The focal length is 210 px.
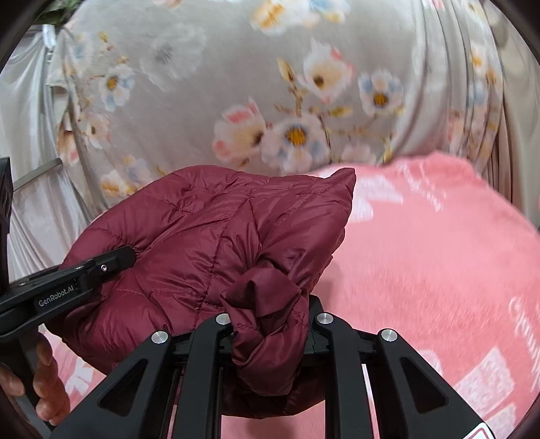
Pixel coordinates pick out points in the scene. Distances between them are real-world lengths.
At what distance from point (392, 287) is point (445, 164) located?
1.862 feet

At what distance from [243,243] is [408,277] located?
314 millimetres

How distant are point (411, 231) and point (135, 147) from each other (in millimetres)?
848

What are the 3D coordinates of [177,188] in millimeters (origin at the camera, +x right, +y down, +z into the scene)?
(-91, -31, 191)

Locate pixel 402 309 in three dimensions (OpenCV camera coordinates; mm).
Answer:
(198, 133, 248)

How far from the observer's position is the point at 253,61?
45.4 centimetres

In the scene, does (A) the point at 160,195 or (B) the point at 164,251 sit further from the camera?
(A) the point at 160,195

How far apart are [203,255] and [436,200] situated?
584mm

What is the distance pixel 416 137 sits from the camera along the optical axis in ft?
1.812

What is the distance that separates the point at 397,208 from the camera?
45.0cm

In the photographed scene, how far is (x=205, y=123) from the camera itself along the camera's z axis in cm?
55.8

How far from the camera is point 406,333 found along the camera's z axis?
0.213m

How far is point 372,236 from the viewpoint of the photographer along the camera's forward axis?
0.399 metres

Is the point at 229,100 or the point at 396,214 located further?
the point at 229,100

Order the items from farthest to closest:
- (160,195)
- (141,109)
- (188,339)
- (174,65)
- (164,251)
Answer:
(141,109)
(174,65)
(160,195)
(164,251)
(188,339)

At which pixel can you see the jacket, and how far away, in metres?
(216, 236), 0.124 metres

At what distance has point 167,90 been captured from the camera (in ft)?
1.566

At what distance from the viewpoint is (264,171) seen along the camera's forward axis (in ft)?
2.299
